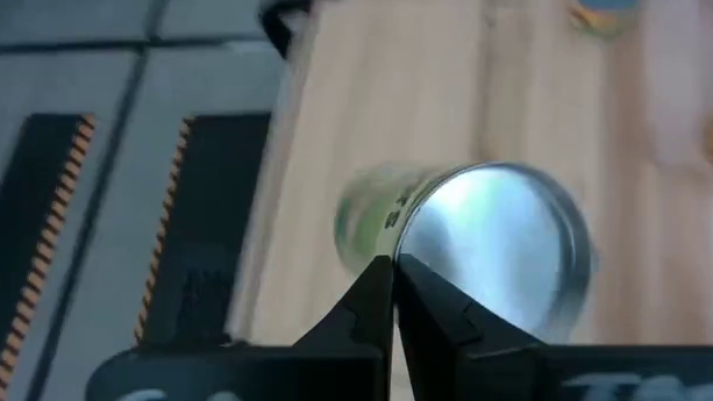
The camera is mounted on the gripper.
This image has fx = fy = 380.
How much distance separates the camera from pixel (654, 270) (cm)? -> 33.0 cm.
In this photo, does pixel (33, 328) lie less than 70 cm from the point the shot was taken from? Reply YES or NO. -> NO.
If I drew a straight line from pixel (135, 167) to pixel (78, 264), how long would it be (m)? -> 0.381 m.
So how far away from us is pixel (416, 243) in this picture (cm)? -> 12.1 cm.
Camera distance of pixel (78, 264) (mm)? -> 1288 mm.
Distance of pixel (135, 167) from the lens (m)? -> 1.351 m.
